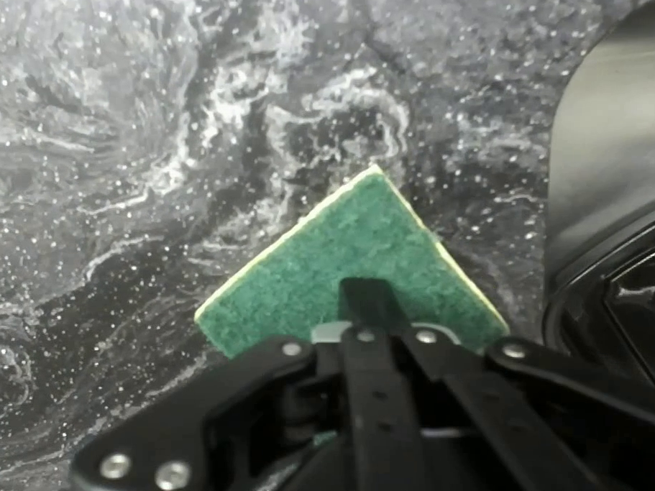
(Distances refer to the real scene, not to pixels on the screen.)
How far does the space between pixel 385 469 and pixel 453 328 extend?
10.0cm

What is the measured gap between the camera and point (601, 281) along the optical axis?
1.065 feet

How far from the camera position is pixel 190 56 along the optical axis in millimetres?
161

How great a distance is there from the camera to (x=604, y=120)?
301 mm

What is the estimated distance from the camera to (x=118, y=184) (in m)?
0.176

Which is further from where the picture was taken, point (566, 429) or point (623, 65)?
point (623, 65)

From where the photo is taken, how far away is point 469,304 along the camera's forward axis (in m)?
0.168

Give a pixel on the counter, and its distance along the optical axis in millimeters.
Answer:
(52, 205), 179 millimeters

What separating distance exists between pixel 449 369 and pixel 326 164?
0.273ft

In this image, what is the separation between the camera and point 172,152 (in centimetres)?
17.1

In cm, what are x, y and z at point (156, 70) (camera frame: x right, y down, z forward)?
(-5.4, -5.5, 16.3)

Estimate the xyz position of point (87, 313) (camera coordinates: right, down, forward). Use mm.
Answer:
(-92, 26, 193)

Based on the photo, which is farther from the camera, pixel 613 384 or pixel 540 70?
pixel 540 70

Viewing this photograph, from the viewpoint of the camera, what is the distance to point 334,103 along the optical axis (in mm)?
165

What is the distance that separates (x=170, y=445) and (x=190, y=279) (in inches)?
4.11

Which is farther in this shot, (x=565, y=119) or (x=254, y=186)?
(x=565, y=119)

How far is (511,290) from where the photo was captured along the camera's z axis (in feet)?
0.603
